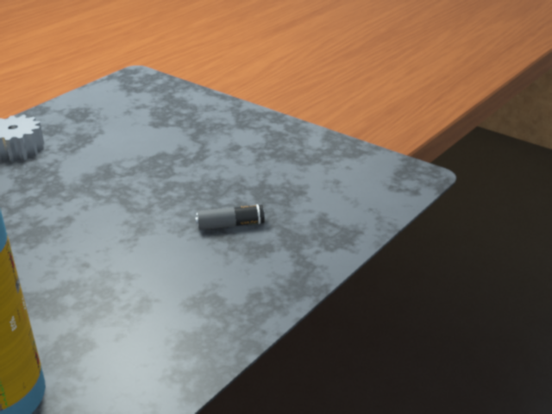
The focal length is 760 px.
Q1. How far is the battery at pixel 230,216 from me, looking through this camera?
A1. 56.8 centimetres

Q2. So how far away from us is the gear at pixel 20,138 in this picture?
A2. 65.5 centimetres

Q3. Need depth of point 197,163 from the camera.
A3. 65.7 centimetres

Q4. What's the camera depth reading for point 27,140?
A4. 66.5 centimetres

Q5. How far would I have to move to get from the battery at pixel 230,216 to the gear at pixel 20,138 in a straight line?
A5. 21.6 centimetres

